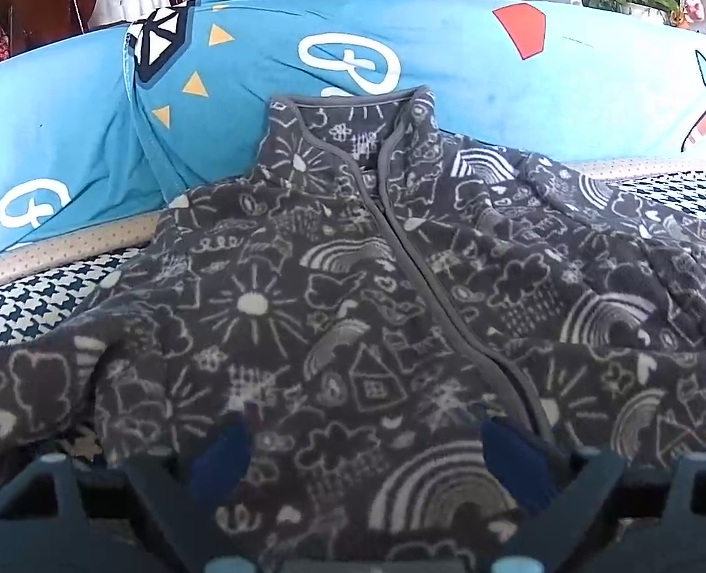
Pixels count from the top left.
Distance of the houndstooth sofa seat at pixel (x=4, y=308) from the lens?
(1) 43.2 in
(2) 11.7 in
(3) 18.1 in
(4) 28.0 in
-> 2
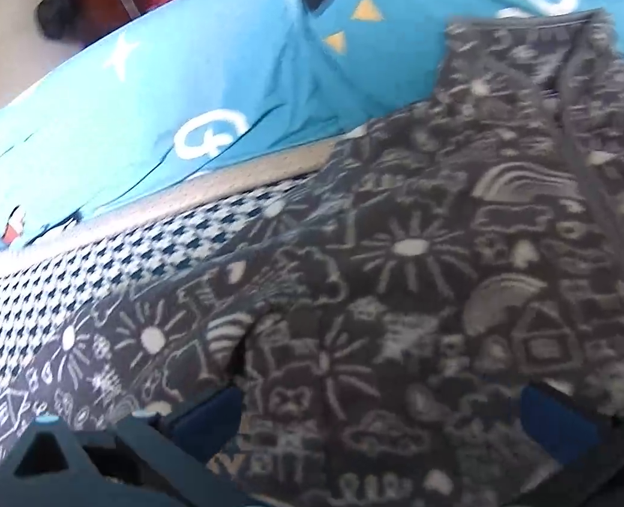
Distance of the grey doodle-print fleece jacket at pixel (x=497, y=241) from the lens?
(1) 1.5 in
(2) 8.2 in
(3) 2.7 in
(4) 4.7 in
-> 2
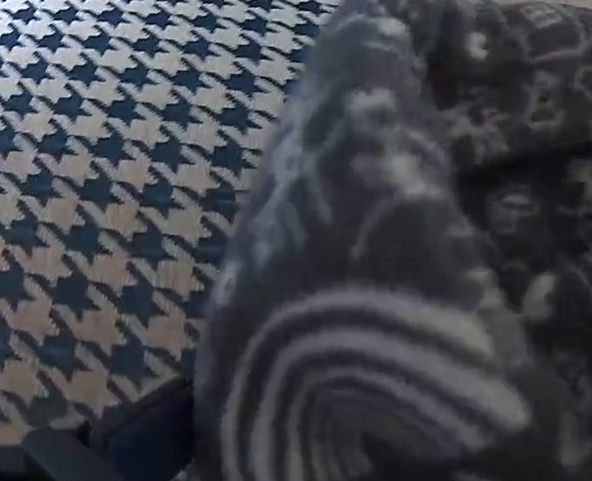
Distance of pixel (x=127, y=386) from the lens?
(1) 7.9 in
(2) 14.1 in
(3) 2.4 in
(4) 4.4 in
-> 1
